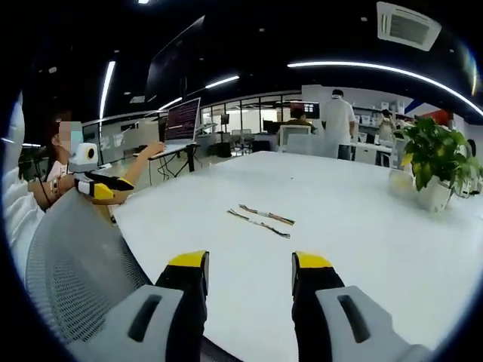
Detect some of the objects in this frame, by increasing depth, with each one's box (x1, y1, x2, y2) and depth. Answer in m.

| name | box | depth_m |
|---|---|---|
| computer monitor | [165, 98, 200, 142] | 0.816 |
| computer monitor | [290, 101, 320, 119] | 2.978 |
| white ceiling air conditioner | [130, 96, 145, 103] | 4.044 |
| computer monitor | [220, 114, 229, 125] | 5.042 |
| computer monitor | [263, 120, 273, 133] | 5.223 |

